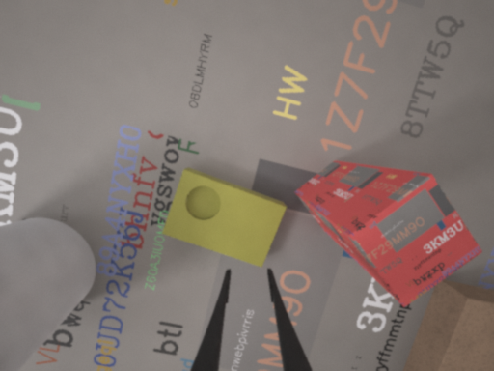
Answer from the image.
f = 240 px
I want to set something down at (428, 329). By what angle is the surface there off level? 90 degrees
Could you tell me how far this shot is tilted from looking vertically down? 9 degrees
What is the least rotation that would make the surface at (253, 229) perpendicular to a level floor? 90 degrees
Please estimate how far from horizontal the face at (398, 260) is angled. 0 degrees
